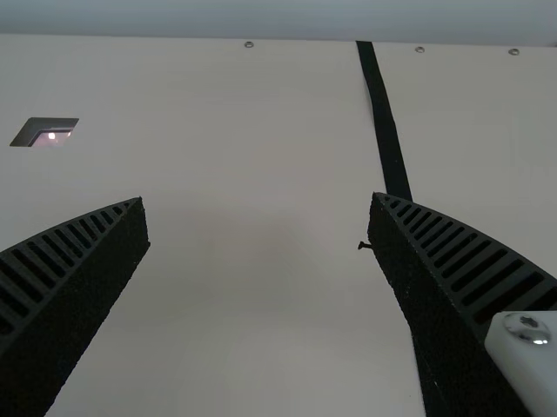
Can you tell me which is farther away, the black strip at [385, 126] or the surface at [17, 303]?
The black strip at [385, 126]
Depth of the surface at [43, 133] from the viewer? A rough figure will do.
40 cm
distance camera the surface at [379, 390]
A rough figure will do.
24 cm
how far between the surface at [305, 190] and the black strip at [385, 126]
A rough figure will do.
14 cm
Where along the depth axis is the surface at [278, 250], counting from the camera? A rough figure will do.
30 cm
